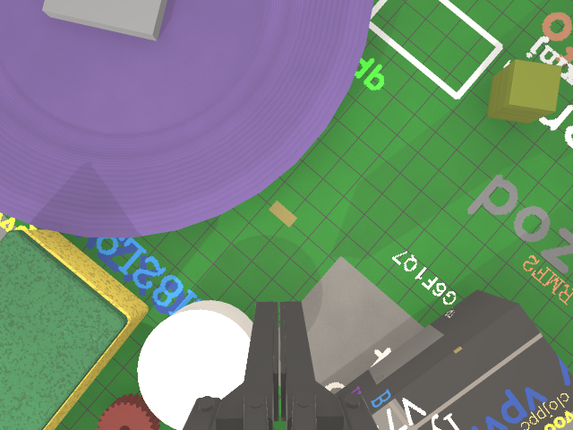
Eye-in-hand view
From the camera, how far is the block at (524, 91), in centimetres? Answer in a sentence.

The z-distance from the camera to the block at (524, 91) is 18.1 cm.

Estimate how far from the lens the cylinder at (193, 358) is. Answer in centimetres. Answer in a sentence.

Seen from the camera, the cylinder at (193, 358) lies at a depth of 17.8 cm.

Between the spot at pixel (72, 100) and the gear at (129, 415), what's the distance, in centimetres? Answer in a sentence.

Measured point to point, the spot at pixel (72, 100) and the gear at (129, 415) are 16.9 cm apart.

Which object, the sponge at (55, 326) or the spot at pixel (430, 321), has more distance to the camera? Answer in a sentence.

Between the sponge at (55, 326) and the spot at pixel (430, 321), the one lying at greater depth is the spot at pixel (430, 321).

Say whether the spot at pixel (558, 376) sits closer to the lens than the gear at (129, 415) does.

Yes.

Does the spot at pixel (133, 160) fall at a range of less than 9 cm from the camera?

No.

